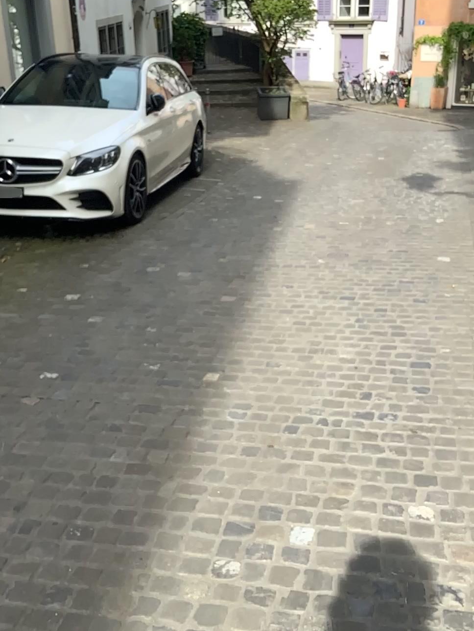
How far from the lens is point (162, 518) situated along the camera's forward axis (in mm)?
2687

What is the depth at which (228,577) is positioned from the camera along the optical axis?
7.85 ft

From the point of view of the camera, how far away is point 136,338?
429 centimetres

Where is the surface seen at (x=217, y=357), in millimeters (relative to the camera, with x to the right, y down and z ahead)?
(-100, 213, 4026)

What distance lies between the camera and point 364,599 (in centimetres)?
229

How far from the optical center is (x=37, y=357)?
4.08 m

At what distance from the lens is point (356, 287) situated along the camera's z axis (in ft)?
16.1

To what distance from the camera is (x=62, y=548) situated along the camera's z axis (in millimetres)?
2538

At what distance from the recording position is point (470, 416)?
3363 mm

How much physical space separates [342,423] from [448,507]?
2.30 feet

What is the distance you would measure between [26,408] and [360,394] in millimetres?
1495

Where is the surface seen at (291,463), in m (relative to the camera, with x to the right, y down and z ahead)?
(0.21, 0.56, 3.02)

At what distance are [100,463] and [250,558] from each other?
0.83 meters

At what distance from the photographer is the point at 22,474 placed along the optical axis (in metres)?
2.97

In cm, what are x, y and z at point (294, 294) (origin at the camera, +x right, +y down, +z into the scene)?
(35, -13, 484)
